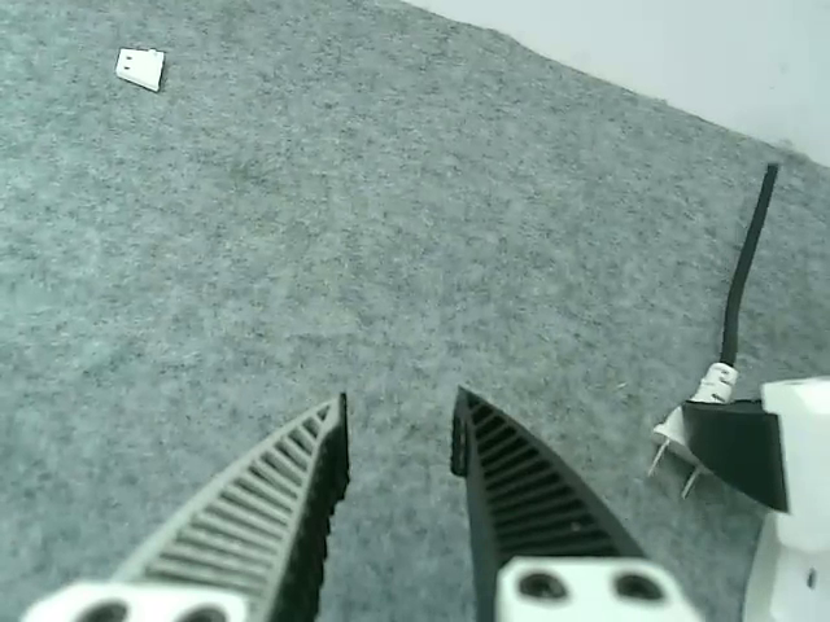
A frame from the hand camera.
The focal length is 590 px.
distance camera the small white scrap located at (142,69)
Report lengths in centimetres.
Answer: Approximately 21.7 centimetres.
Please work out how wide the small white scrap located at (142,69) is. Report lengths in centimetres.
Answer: I'd estimate 1.7 centimetres.
